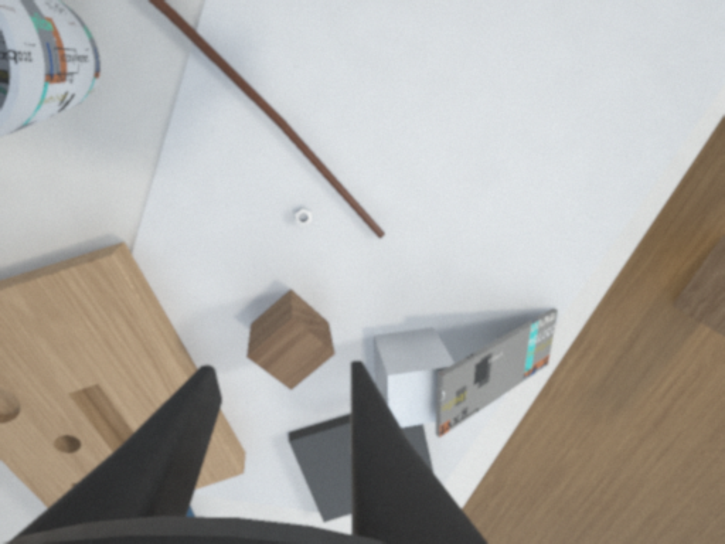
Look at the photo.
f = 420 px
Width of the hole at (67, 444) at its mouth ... 1.6 cm
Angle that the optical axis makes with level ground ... 63°
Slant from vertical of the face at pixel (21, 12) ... 3°
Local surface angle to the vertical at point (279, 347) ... 90°
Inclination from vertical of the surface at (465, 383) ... 64°
